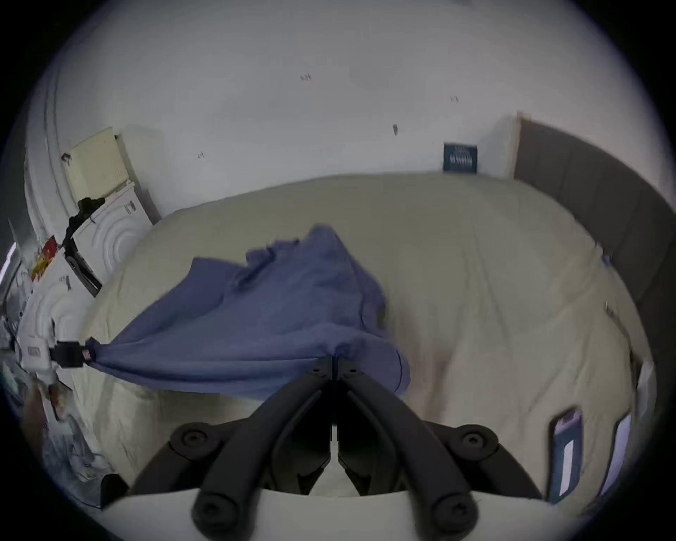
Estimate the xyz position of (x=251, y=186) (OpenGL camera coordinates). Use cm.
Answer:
(-45.0, 43.5, -91.7)

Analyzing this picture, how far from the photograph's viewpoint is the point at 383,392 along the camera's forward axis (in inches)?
2.78

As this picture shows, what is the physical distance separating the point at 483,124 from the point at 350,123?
1.995ft

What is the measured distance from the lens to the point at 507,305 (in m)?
0.232

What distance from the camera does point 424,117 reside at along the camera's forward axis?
2.035ft

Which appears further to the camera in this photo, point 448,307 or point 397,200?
point 397,200

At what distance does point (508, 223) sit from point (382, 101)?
65.4cm

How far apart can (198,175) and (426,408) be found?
132.3cm

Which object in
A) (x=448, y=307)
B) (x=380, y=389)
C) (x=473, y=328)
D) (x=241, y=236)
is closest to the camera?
(x=380, y=389)

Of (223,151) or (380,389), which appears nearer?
(380,389)

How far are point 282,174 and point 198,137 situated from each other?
535 millimetres

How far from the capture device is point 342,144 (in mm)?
753

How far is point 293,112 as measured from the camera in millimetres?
661

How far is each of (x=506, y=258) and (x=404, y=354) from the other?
0.920 ft

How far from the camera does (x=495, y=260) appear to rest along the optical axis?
0.977 feet

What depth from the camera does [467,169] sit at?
2.403ft

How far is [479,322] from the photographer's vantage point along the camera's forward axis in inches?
9.02

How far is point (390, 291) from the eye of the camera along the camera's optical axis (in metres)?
0.301

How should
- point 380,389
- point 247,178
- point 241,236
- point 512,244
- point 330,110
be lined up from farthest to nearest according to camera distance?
1. point 247,178
2. point 330,110
3. point 241,236
4. point 512,244
5. point 380,389

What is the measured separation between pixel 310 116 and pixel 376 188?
17.80 inches

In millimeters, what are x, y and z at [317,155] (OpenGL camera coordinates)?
(-92, 513, -794)

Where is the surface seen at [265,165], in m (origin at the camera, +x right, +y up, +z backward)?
(-0.348, 0.505, -0.837)

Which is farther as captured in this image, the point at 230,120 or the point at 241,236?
the point at 230,120
